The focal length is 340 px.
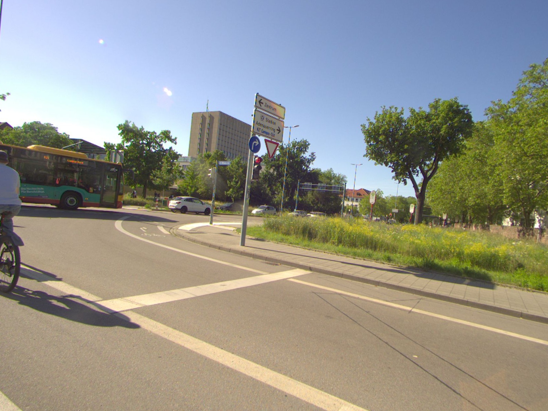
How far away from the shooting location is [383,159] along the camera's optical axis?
2686 centimetres

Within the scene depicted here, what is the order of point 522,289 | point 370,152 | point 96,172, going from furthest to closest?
point 370,152 > point 96,172 > point 522,289

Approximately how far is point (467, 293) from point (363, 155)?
64.6 ft

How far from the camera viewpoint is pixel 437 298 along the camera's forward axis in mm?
7812

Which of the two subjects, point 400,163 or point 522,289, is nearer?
point 522,289

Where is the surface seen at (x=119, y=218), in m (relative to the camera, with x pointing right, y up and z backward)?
(-7.96, -0.63, -17.51)

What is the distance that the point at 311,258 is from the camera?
11.0 meters

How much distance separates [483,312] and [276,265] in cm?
527

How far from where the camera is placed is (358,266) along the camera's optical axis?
10386 millimetres

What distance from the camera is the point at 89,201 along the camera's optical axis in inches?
746

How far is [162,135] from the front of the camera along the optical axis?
55651 mm

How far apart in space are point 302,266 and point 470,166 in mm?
41592

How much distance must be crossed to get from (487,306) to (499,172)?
29913mm

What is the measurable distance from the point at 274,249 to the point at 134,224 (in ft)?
24.3

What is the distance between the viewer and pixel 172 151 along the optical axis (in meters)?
53.9

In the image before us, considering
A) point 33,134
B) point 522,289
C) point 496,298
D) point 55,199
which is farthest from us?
point 33,134

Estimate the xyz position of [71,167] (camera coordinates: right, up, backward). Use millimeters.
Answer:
(-10812, 1953, -18343)

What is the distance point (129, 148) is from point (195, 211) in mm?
29320

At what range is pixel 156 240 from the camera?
12120 mm

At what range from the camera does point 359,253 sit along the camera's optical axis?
40.2ft

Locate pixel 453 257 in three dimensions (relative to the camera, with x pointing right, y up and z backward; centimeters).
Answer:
(635, -178, -1176)

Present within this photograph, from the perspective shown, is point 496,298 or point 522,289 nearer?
point 496,298

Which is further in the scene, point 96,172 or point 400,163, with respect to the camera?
point 400,163
